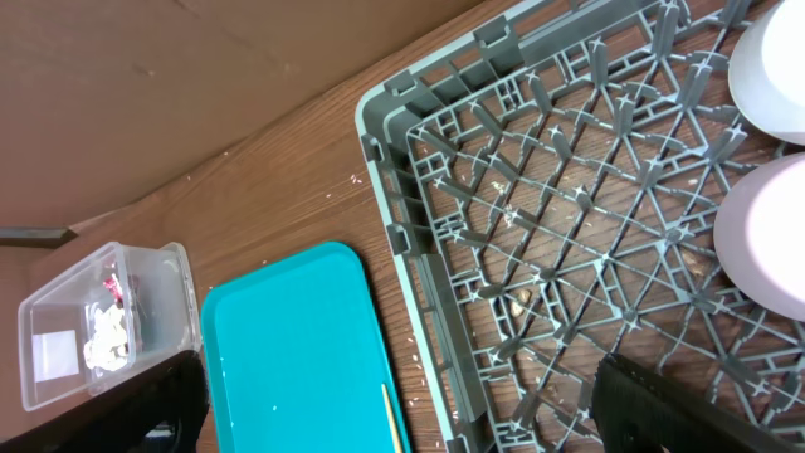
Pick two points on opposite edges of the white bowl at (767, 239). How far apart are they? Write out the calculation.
Actual size ≈ 9.5 cm
Edge pixels: (759, 167), (759, 303)
Apparent size = 303 - 167 = 136 px
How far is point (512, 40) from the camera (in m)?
0.375
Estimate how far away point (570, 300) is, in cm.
38.6
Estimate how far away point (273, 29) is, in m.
0.434
